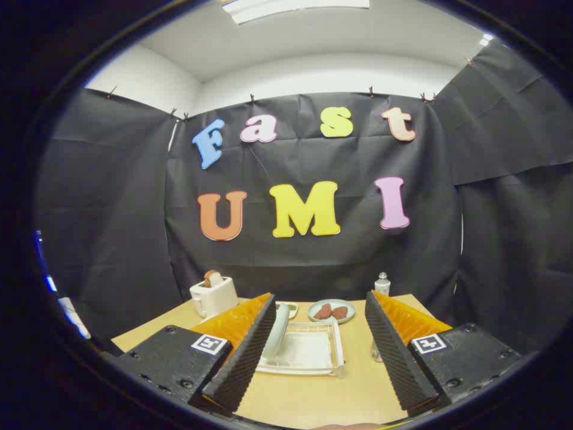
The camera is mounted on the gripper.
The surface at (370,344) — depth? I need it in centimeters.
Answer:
Roughly 39.3 centimeters
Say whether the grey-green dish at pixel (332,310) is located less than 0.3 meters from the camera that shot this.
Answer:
No
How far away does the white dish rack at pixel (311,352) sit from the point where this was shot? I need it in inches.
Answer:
Roughly 15.5 inches
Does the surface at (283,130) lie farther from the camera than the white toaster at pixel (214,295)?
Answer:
Yes
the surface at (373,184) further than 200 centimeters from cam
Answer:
No
